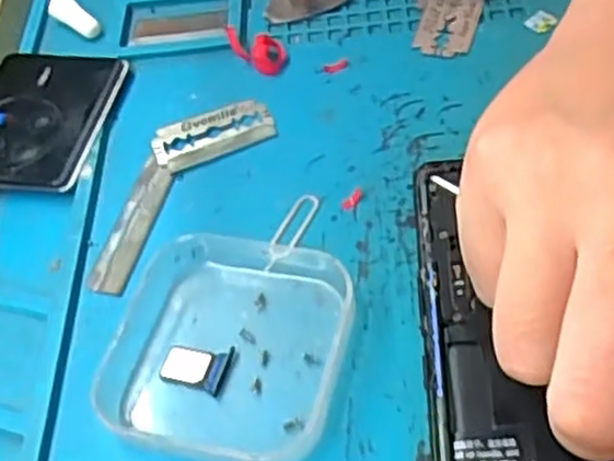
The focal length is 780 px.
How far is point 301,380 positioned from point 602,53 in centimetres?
12.1

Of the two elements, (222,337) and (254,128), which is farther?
(254,128)

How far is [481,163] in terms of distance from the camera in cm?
18.5

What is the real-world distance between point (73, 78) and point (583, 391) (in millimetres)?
223

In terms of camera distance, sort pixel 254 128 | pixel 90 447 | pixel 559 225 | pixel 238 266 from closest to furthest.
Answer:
pixel 559 225 → pixel 90 447 → pixel 238 266 → pixel 254 128

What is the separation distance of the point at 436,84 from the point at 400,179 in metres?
0.044

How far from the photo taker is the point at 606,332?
15.2 cm

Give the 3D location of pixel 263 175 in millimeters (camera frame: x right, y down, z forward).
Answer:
(-14, -19, 268)

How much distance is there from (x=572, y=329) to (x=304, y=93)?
0.158 m

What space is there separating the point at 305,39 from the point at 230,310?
0.393 feet

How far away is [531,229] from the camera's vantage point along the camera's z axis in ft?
0.571

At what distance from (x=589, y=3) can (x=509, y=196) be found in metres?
0.073

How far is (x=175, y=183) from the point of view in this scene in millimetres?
271

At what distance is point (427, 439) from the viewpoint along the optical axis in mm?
207

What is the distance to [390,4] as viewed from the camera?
1.007 feet

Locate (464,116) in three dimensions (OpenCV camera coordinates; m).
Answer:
(0.056, -0.040, 0.268)

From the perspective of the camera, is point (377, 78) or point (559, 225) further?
point (377, 78)

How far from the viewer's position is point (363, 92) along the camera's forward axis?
282mm

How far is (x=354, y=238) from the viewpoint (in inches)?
9.75

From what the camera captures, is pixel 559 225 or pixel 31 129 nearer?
pixel 559 225

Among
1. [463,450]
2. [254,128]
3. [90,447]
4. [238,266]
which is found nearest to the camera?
[463,450]

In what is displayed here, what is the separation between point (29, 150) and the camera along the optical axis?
11.10 inches

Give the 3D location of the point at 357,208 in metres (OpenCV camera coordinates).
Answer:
(0.017, -0.007, 0.253)
